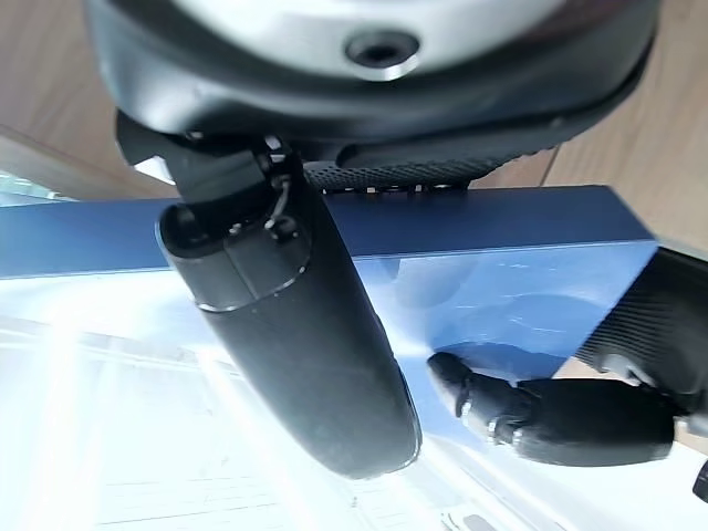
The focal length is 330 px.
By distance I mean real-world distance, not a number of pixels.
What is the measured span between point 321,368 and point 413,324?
3.82 inches

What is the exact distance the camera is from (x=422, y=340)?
18.5 centimetres

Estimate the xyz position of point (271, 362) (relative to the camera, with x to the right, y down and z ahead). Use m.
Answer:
(-0.018, 0.019, 0.076)

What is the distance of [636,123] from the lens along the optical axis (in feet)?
1.582

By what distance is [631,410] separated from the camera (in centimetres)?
16.5

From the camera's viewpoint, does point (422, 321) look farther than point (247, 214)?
Yes

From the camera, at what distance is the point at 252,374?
0.080 metres

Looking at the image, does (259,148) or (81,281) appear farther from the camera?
(81,281)

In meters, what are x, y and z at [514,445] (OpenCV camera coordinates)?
(0.079, 0.082, 0.164)

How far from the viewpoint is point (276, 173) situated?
0.064 m

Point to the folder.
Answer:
[520,278]

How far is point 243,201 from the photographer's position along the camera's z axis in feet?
0.209

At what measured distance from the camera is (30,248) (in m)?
0.122

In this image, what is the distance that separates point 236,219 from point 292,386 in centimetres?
4.2

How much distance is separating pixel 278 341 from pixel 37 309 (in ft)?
0.398

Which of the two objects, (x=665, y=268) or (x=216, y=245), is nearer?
(x=216, y=245)

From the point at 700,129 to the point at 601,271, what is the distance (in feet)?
1.660

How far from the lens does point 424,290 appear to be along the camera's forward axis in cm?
13.9
